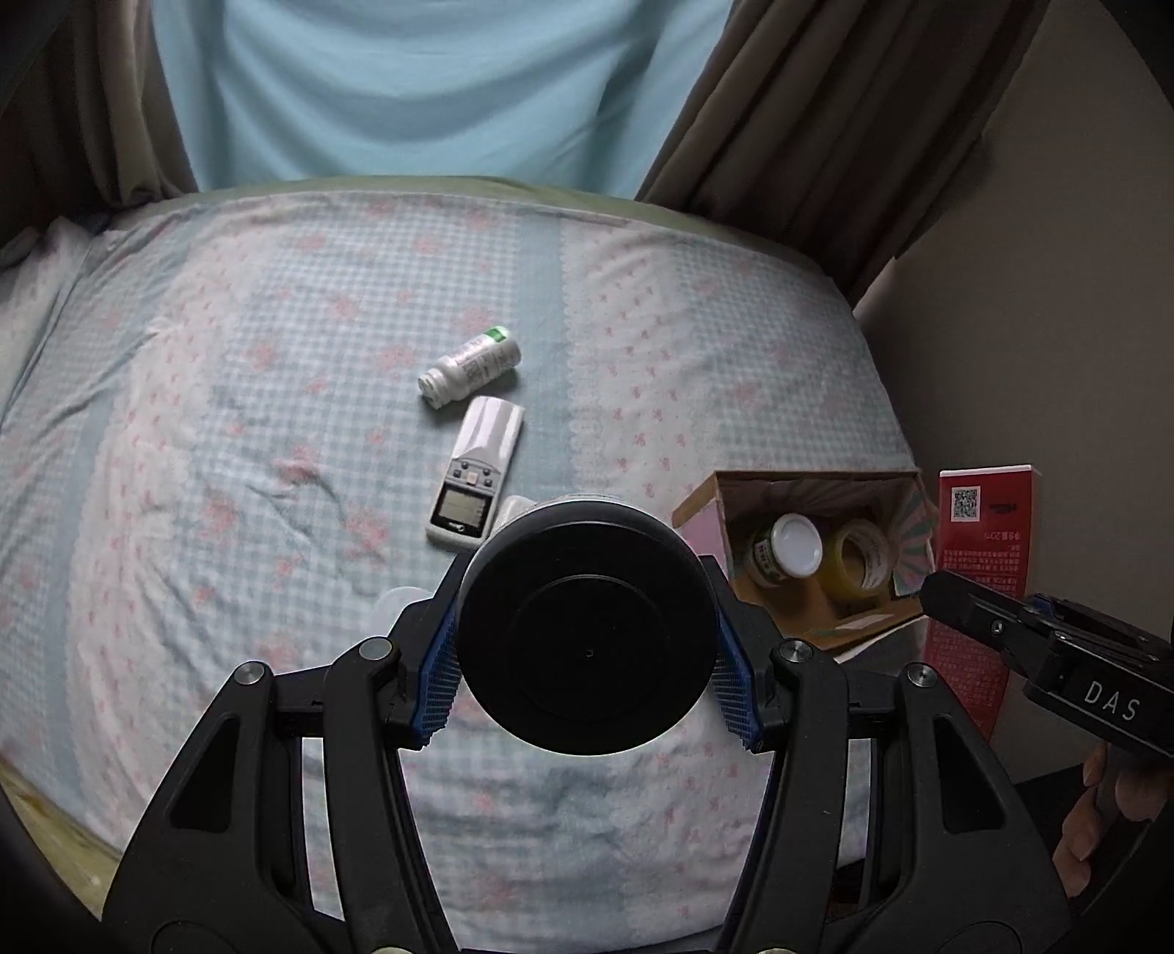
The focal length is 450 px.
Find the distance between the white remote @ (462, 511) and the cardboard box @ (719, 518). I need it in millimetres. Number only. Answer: 226
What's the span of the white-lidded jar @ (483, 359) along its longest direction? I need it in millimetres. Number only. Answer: 112
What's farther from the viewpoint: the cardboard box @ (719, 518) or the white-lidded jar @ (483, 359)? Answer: white-lidded jar
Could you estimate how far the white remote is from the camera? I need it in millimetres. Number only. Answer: 398
